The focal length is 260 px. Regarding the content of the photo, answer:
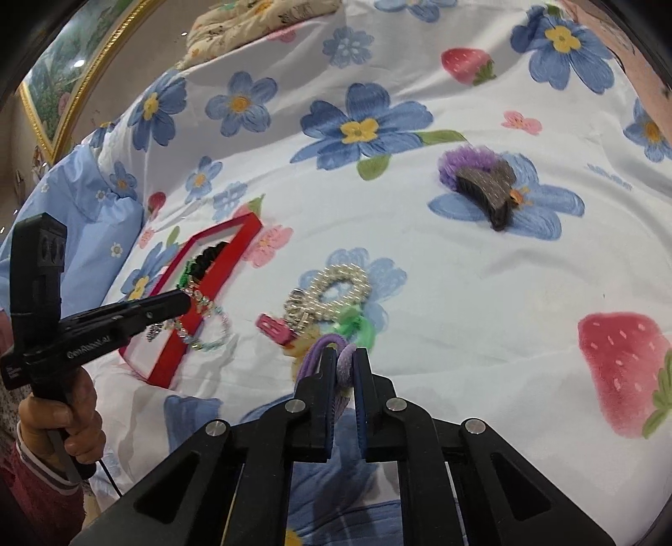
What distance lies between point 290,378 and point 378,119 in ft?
1.570

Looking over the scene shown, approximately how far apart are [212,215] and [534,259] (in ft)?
1.953

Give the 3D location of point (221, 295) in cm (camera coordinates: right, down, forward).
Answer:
(-15.3, 1.0, 30.9)

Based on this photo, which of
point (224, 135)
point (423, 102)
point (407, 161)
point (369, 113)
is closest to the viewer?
point (407, 161)

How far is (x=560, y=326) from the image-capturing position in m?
0.127

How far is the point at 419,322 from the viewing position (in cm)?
18.2

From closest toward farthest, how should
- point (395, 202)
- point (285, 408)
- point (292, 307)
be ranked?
point (285, 408) → point (292, 307) → point (395, 202)

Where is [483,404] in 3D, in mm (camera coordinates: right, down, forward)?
(79, 65, 118)

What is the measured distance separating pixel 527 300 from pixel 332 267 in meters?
0.174

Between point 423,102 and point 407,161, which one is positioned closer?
point 407,161

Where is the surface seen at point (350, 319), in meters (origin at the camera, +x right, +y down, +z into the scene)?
(0.007, 0.024, 0.196)

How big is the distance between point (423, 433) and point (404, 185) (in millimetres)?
298

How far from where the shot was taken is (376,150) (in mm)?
384

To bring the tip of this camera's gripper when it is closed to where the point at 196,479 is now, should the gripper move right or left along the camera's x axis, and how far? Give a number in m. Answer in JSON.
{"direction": "left", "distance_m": 0.037}

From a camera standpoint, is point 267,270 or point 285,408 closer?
point 285,408

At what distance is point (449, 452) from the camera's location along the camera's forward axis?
0.061m

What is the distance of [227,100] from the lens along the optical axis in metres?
0.444

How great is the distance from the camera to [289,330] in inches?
8.39

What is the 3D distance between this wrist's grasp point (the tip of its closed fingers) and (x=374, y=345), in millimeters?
60

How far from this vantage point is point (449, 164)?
0.875ft

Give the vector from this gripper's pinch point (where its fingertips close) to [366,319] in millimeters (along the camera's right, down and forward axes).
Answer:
(18, -12, 68)

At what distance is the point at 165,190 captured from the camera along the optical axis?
0.626 m

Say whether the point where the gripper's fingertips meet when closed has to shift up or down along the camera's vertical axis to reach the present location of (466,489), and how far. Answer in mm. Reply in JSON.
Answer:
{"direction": "down", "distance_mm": 20}

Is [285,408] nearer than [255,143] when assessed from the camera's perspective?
Yes

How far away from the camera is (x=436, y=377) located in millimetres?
149

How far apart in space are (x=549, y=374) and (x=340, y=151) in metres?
0.446

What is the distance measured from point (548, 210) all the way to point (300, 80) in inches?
20.92
